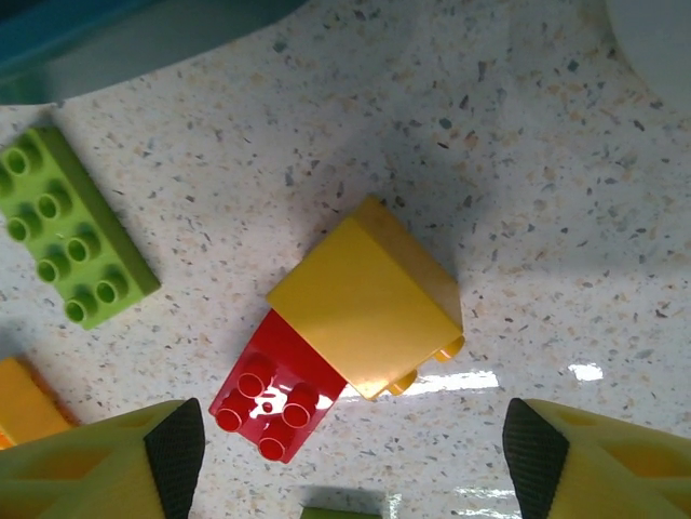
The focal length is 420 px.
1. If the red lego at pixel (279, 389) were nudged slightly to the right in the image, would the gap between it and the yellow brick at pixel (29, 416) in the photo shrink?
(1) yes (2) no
2
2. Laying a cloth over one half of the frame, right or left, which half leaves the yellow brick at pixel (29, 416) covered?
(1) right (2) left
2
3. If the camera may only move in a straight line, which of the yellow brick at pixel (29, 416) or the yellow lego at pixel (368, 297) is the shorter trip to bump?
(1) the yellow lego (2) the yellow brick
1
